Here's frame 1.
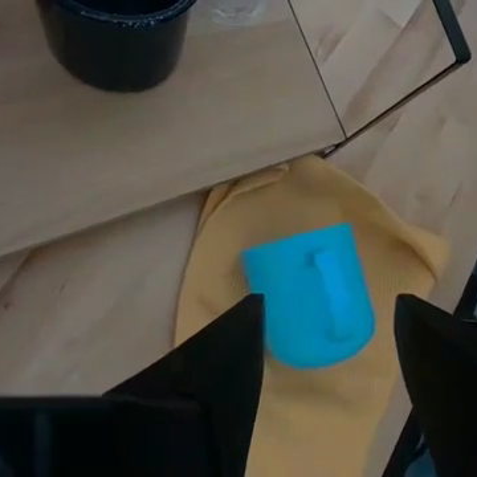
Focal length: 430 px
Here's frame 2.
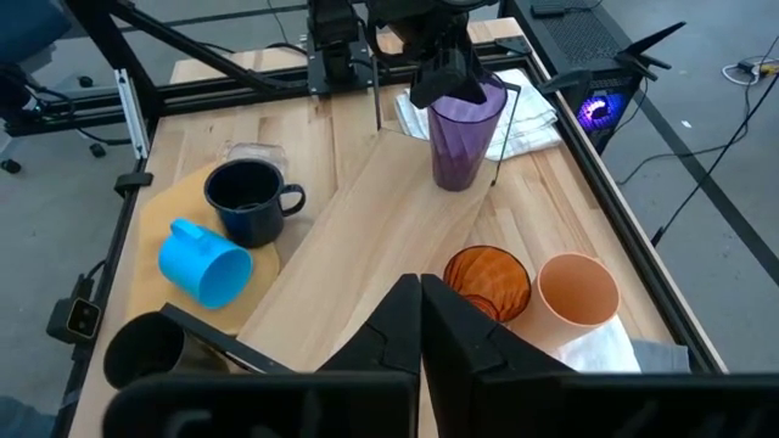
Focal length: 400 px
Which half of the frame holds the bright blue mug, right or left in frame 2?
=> left
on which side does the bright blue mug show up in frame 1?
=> right
